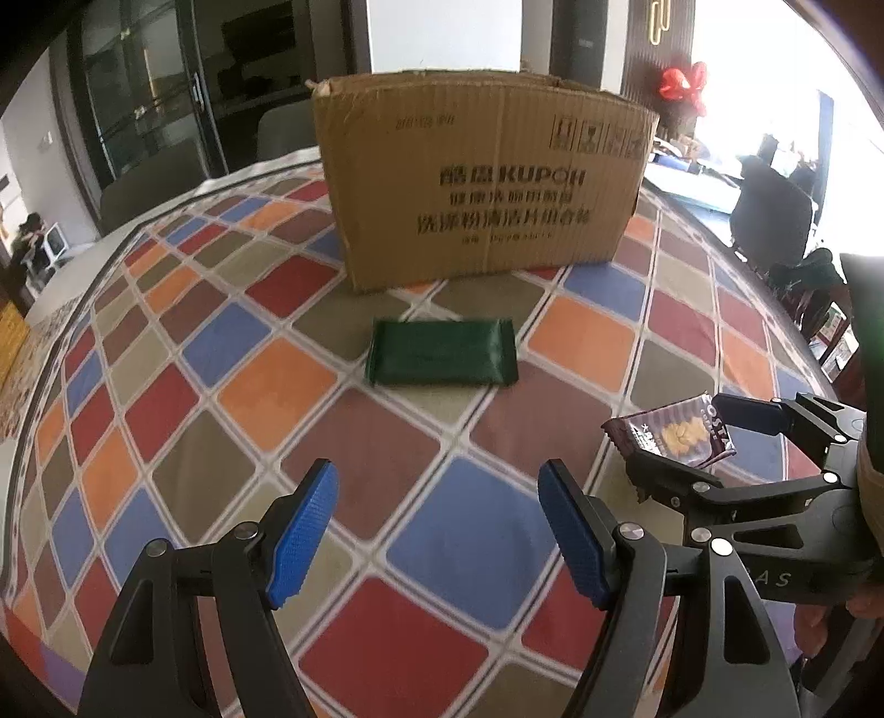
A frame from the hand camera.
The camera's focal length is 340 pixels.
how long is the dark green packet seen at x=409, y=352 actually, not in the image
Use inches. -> close to 3.5 inches
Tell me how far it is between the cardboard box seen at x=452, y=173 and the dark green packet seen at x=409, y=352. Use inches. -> Approximately 4.5 inches.
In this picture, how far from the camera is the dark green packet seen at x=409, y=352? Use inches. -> Its depth is about 7.9 inches.
